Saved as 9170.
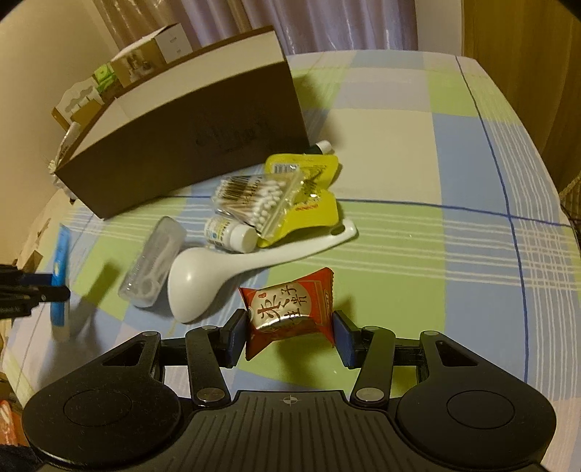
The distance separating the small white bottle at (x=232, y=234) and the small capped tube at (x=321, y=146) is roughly 142 mm.
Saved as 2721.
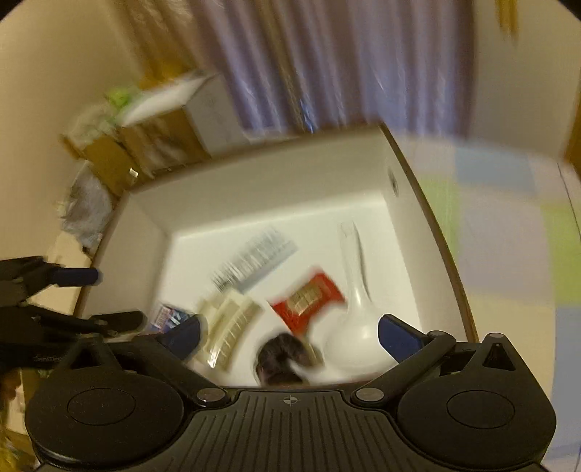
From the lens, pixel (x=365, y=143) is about 276 mm away.
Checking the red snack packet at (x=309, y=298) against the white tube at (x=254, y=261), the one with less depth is the red snack packet.
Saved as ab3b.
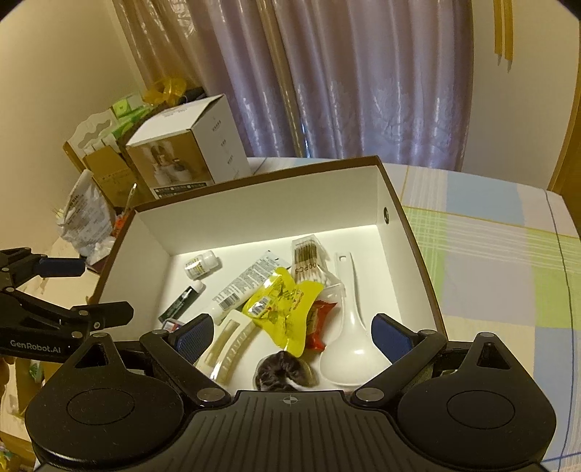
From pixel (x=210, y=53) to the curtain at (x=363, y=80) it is 816 mm.
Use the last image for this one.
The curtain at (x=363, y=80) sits 1074 mm from the camera.
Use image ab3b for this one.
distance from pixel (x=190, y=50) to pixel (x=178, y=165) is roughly 1295 mm
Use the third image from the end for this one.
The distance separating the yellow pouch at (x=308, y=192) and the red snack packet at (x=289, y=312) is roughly 150 mm.
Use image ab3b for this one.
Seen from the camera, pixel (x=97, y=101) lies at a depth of 1197 mm.
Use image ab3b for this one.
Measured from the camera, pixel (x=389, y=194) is 271 mm away.
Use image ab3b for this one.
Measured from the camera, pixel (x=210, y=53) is 1131 mm away.
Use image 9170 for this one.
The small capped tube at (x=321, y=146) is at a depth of 287 mm.
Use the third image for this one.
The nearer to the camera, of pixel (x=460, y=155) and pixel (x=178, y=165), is pixel (x=178, y=165).
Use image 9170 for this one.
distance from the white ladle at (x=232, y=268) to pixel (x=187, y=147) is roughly 160 mm
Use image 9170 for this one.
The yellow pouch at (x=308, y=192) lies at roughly 253 mm from the camera.
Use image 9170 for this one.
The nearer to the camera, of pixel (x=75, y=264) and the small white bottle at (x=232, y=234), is the small white bottle at (x=232, y=234).
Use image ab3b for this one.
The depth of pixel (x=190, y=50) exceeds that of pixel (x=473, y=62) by 410 mm.
